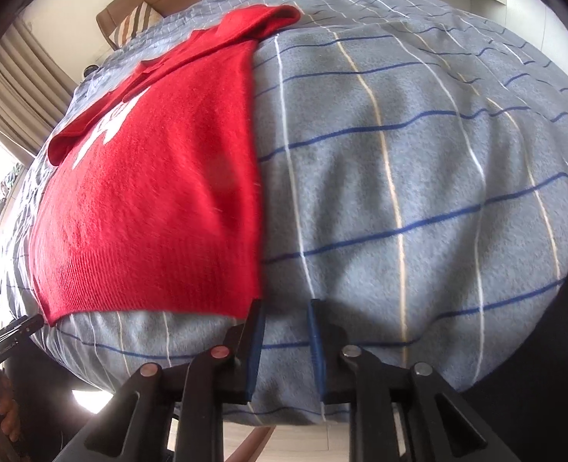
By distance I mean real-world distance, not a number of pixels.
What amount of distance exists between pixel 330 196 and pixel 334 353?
0.211 feet

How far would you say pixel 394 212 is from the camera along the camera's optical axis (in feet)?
0.305

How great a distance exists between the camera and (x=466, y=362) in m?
0.072

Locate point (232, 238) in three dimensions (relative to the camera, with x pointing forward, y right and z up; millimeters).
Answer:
(113, -25, -4)

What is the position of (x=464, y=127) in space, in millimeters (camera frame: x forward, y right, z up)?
(85, 90, 54)

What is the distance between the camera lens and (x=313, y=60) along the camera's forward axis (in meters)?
0.131

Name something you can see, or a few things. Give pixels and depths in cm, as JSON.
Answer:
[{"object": "grey cover", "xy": [418, 182], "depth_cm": 9.1}]

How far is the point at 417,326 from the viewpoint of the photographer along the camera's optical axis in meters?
0.085

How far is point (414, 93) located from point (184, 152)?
0.448 ft

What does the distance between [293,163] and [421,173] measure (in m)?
0.059

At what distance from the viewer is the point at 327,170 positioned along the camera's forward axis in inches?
4.05

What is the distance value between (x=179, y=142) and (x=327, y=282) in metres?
0.120

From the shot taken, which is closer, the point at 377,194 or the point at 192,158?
the point at 377,194

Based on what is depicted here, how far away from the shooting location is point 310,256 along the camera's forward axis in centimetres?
10.3

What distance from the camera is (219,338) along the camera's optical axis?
4.41 inches

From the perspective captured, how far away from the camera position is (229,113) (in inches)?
5.13

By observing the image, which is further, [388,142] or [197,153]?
[197,153]
